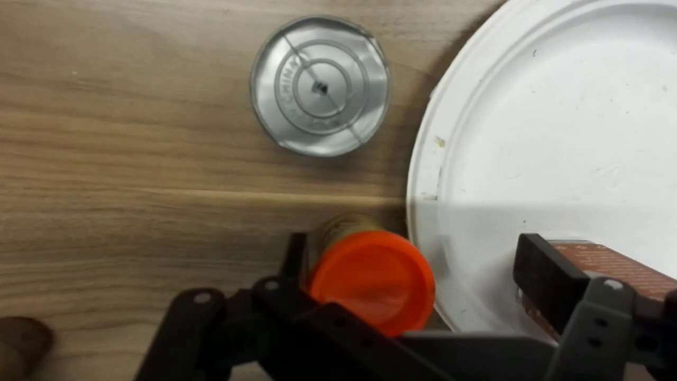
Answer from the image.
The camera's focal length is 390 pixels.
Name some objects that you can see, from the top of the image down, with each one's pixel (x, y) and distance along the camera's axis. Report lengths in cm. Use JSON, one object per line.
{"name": "silver metal can", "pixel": [319, 86], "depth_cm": 12.2}
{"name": "white plate", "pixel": [557, 118], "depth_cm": 20.0}
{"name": "brown box", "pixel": [594, 259], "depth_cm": 18.8}
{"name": "orange-capped bottle", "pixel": [375, 273], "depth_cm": 14.8}
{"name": "dark brown object", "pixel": [24, 341], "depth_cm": 18.3}

